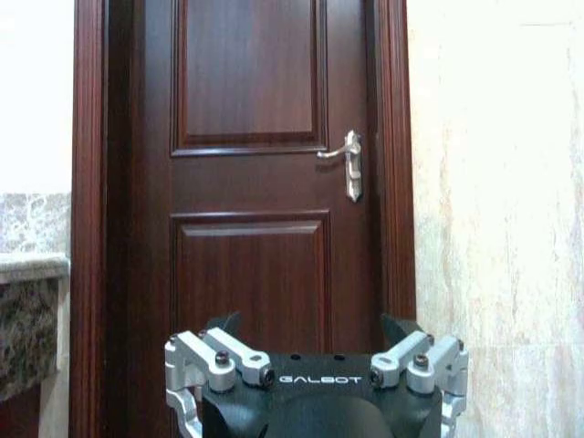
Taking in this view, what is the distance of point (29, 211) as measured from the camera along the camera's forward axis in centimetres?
68.3

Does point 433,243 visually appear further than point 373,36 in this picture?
No

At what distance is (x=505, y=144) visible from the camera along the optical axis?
71.4 centimetres

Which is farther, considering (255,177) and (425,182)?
(255,177)

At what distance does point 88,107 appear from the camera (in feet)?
2.32

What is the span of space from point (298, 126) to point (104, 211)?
50.8 centimetres

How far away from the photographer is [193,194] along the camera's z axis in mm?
803

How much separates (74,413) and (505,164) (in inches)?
42.75

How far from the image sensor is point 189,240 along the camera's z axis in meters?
0.80

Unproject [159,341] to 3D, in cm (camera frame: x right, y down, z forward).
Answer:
(-36.0, 23.8, 77.9)

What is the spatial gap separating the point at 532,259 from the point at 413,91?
409 mm

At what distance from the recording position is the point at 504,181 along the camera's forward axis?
70.8 centimetres

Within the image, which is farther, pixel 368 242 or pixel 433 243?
pixel 368 242

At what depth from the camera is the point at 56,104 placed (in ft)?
2.35

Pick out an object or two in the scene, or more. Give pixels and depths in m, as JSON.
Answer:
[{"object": "dark door", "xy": [251, 182], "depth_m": 0.807}]

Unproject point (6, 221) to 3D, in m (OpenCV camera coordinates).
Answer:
(-0.662, 0.000, 0.678)

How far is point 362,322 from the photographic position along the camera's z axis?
787mm

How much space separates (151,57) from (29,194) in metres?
0.39
